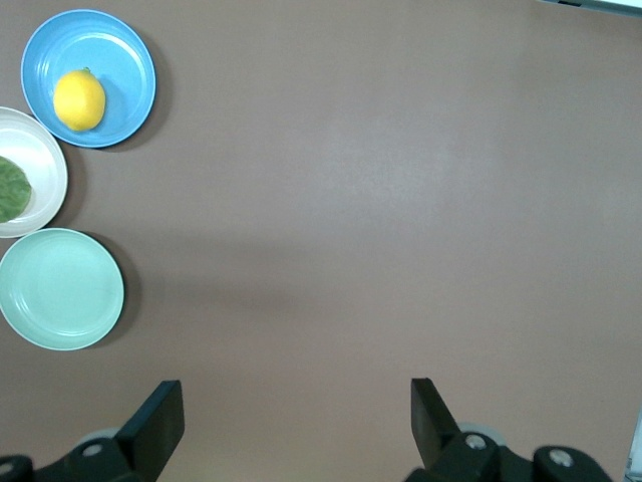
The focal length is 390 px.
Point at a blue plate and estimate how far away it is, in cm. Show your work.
Pixel: (76, 39)
Endpoints: (38, 28), (138, 127)
Size in pixels = √((138 - 38)² + (127 - 28)²) = 141 px
Actual size ≈ 20.0 cm
Depth = focal length × actual size / size in pixels = 390 × 20.0 / 141 = 55.3 cm
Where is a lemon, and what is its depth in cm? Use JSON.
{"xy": [78, 92], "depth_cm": 55.0}
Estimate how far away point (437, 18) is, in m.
0.596
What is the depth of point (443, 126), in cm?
61.4
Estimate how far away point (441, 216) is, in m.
0.630
